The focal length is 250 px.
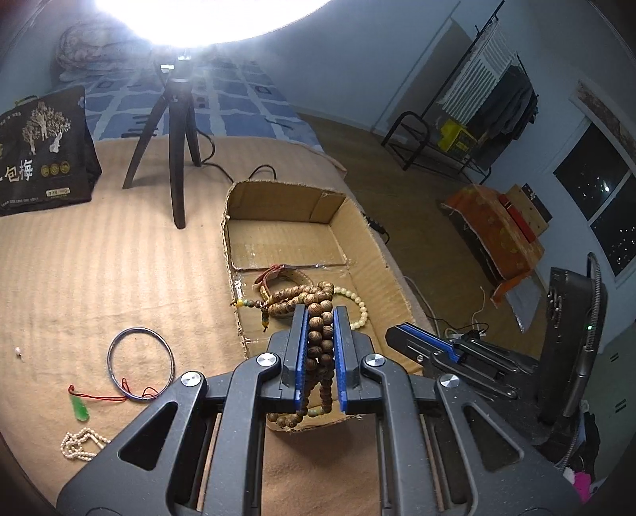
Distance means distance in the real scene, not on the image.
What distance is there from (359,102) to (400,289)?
6.088 ft

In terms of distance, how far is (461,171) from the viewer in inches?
100.45

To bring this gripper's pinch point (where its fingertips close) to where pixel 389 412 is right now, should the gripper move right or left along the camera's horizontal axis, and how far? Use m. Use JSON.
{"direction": "right", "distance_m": 0.019}

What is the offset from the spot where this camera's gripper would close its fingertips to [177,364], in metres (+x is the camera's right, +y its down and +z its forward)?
(-0.130, 0.070, 0.050)

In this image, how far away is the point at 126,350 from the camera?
0.162 m

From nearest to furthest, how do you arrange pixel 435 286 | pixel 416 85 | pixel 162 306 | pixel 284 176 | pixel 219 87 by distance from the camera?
pixel 162 306
pixel 284 176
pixel 219 87
pixel 435 286
pixel 416 85

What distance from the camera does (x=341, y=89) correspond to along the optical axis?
4.958 ft

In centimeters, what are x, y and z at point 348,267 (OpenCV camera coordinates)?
(4.1, 2.4, 33.6)

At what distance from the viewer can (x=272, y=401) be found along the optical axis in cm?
6.2

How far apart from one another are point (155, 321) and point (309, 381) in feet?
0.592

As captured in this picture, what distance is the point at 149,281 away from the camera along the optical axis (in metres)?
0.215

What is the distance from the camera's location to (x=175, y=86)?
184 millimetres

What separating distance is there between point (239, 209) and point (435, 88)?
7.381 feet

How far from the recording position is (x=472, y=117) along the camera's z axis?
5.358 feet

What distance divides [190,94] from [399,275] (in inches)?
16.06

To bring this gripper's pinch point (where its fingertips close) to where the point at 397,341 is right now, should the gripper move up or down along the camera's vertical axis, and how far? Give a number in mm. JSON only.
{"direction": "down", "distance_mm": 37}

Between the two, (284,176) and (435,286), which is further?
(435,286)

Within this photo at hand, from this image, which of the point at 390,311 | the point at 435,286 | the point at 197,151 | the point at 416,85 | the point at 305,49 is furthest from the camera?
the point at 416,85

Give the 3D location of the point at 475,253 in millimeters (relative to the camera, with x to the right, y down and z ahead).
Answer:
(1006, 16, 1348)

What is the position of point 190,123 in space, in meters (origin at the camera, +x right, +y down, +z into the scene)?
(-0.170, -0.169, 0.261)

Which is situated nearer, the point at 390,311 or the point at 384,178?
the point at 390,311

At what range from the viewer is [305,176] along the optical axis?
1.460 feet

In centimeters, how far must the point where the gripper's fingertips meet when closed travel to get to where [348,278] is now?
19.9

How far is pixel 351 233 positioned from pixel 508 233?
4.323 ft

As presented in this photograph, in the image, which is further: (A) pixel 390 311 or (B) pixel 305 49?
(B) pixel 305 49

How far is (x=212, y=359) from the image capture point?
20.0cm

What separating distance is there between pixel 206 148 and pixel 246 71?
31.12 inches
